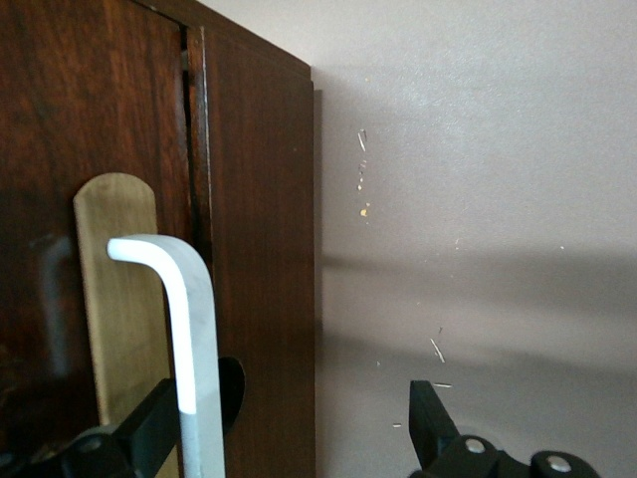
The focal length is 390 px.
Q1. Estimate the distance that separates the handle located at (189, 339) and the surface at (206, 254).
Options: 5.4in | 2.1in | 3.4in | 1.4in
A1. 2.1in

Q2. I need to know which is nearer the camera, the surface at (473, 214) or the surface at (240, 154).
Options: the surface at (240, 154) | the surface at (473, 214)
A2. the surface at (240, 154)

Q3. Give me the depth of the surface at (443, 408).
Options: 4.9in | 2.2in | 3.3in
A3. 4.9in

